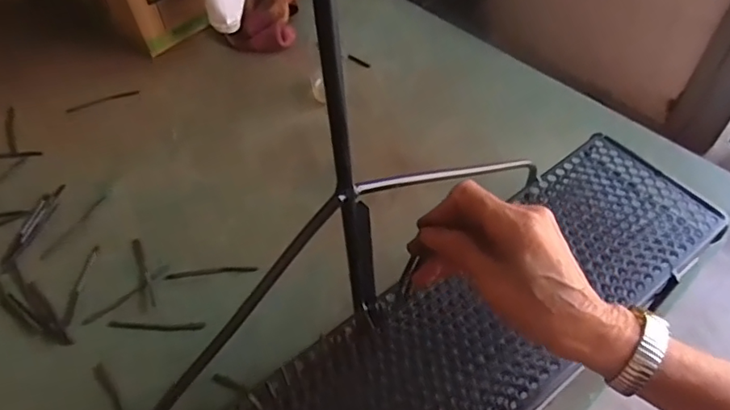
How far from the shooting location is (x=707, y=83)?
1.51 metres

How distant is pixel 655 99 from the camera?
1634 mm

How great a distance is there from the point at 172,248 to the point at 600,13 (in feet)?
5.02

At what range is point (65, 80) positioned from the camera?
2.619 ft

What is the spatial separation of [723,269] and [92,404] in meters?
1.21

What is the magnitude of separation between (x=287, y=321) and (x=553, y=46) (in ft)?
5.25

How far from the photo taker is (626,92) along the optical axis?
1.75 m

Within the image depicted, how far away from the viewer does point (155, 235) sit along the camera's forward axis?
632 millimetres

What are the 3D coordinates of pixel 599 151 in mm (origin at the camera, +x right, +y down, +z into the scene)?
(237, -54, 561)

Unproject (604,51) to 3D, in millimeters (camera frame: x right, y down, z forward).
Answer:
(750, -482, 1738)

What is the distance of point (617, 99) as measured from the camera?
1.81 metres

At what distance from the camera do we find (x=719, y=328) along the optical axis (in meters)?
1.16

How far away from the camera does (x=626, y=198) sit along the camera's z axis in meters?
0.52

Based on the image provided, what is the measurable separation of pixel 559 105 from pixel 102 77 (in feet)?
2.08

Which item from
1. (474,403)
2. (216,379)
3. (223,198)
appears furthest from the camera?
(223,198)

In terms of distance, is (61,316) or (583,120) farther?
(583,120)

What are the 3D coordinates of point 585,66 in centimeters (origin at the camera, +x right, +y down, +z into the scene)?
(72.7, -45.8, 183.4)

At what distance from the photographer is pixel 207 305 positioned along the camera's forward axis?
0.58 meters

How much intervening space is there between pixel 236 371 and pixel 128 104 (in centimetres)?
42.2

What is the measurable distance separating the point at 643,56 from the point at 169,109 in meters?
1.43

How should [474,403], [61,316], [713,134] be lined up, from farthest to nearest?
1. [713,134]
2. [61,316]
3. [474,403]

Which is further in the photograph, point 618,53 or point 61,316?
point 618,53

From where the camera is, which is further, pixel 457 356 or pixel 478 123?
pixel 478 123
